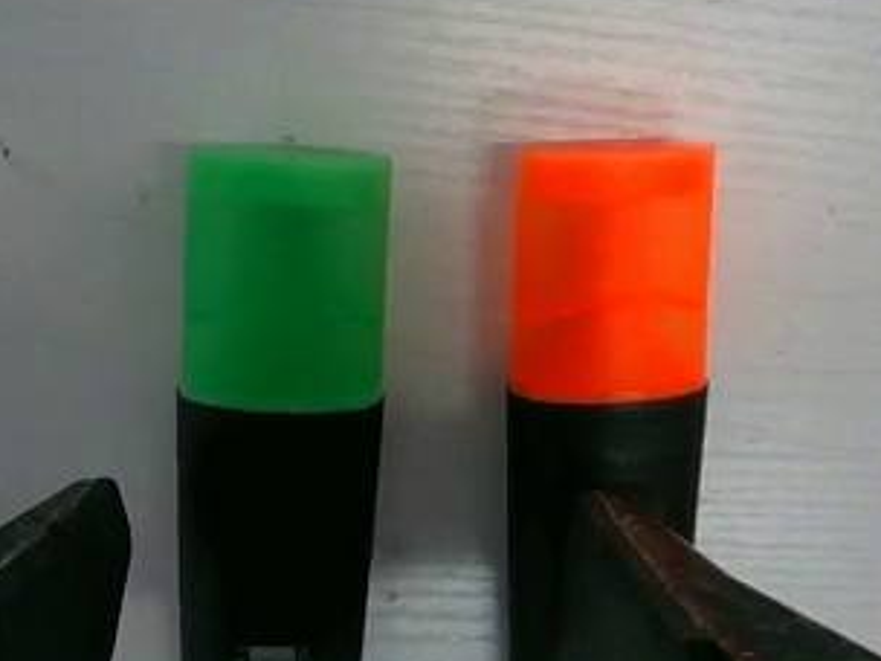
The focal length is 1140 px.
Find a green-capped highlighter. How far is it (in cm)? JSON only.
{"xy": [285, 221], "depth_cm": 14.0}
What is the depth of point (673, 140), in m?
0.156
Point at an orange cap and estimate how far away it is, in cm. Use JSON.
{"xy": [615, 215], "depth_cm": 14.4}
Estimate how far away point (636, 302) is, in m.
0.147
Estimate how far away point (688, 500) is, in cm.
15.8
